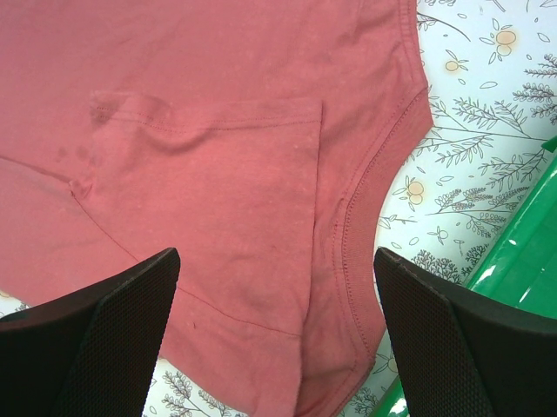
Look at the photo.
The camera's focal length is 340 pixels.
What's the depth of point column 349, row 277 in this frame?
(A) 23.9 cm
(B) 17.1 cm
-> A
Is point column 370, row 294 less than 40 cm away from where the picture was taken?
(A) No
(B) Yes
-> B
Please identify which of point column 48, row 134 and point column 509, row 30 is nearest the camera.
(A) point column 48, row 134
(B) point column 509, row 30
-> B
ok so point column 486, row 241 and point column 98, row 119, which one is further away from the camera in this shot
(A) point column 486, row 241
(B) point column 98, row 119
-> B
